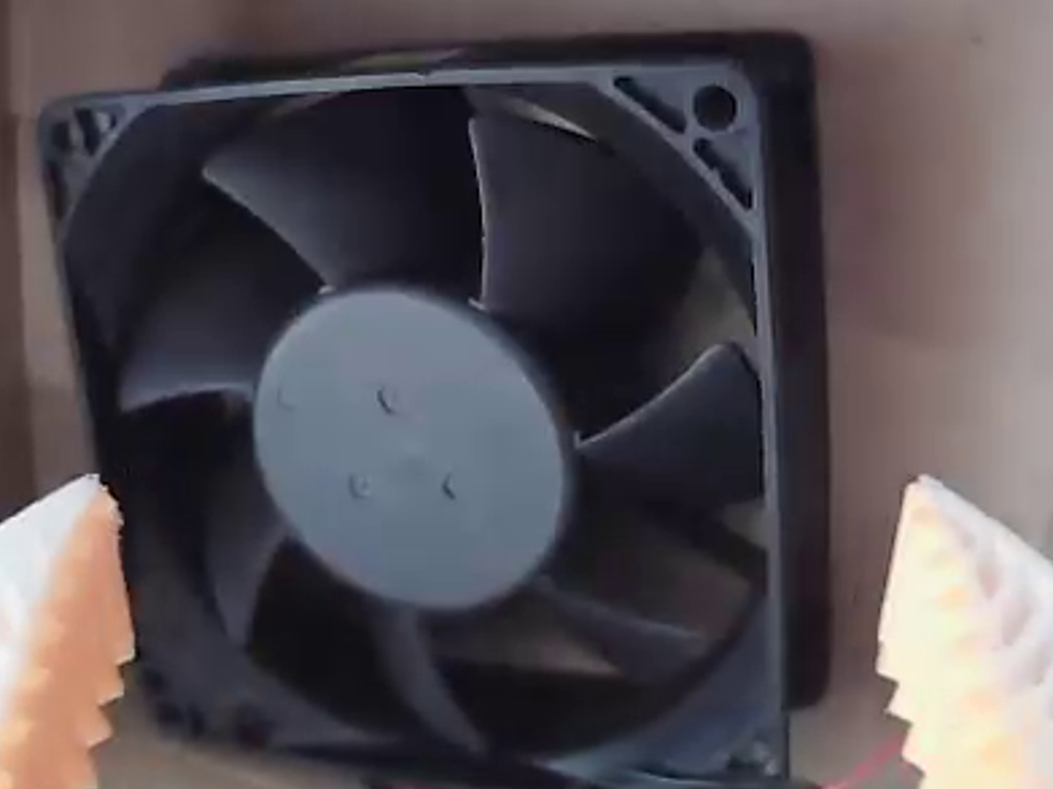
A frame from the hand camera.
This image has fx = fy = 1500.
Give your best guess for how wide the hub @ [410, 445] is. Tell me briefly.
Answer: Width-wise, the hub @ [410, 445] comes in at 4 cm.
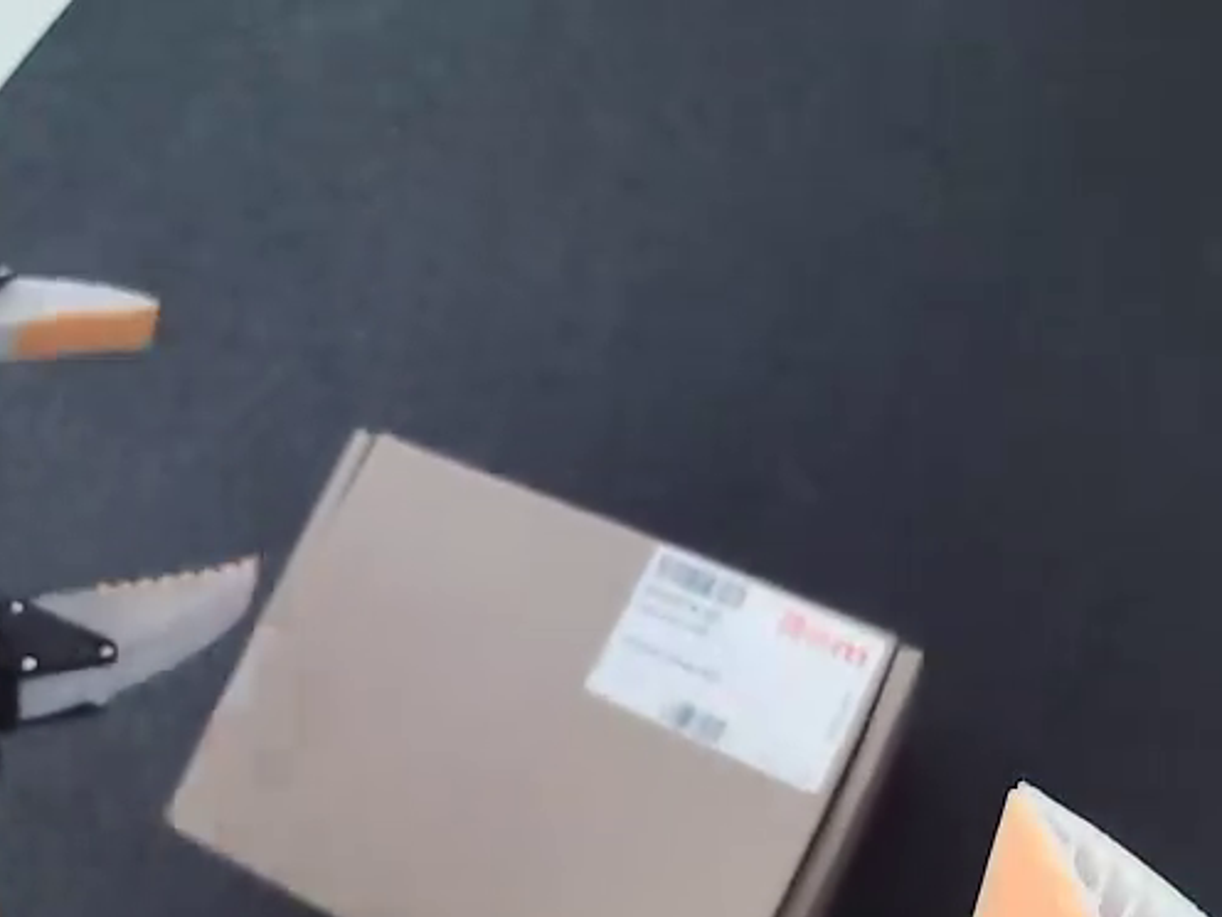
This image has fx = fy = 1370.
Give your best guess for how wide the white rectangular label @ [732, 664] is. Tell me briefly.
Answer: Width-wise, the white rectangular label @ [732, 664] comes in at 5 cm.
